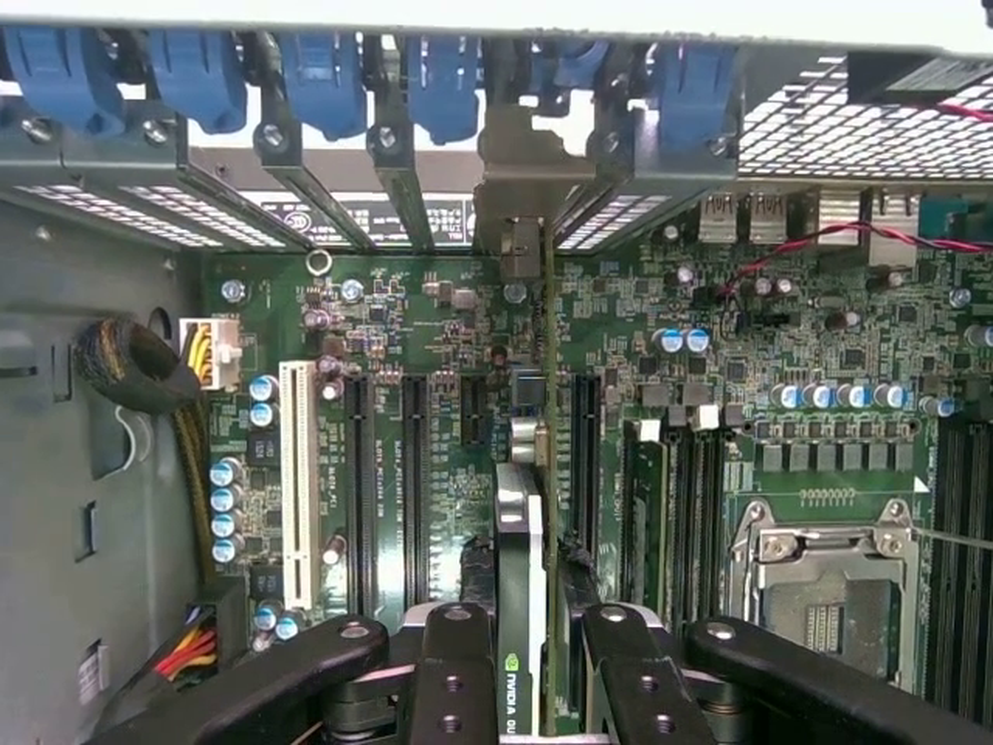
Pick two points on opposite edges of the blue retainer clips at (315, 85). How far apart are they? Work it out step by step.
Physical span ≈ 1.2 cm
Opposite edges: (285, 90), (359, 78)
Apparent span = √((359 − 285)² + (90 − 78)²) = 75 px
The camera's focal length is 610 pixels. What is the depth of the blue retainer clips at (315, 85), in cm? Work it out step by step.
Depth = focal length × physical span / apparent span = 610 × 1.2 / 75 = 9.8 cm
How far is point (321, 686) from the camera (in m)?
0.088
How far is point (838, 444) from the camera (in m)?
0.229
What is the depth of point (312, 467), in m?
0.215
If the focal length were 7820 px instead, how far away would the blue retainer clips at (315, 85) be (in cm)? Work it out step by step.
Depth = focal length × physical span / apparent span = 7820 × 1.2 / 75 = 125.1 cm
